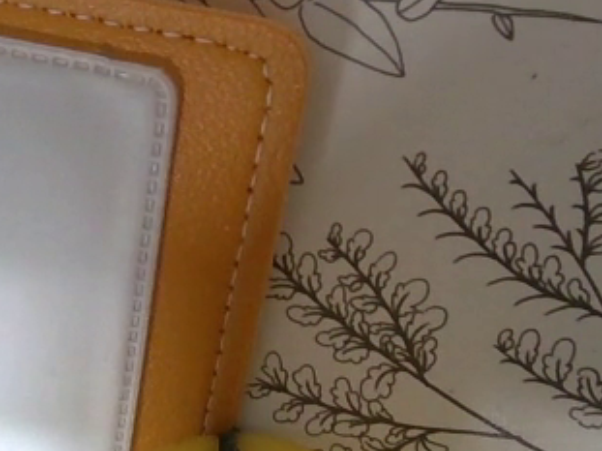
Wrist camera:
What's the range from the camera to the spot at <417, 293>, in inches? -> Estimated at 3.3 inches.
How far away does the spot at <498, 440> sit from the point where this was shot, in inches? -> Roughly 3.6 inches.
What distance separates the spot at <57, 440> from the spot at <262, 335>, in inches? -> Looks like 1.2 inches.
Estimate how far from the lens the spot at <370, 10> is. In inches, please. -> Its depth is about 2.9 inches.
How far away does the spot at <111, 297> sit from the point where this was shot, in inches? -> About 3.3 inches from the camera.
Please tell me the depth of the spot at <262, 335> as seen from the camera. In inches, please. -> About 3.5 inches from the camera.
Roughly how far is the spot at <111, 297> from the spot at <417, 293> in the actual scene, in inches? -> Straight line: 1.3 inches.
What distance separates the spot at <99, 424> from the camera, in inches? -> About 3.6 inches.
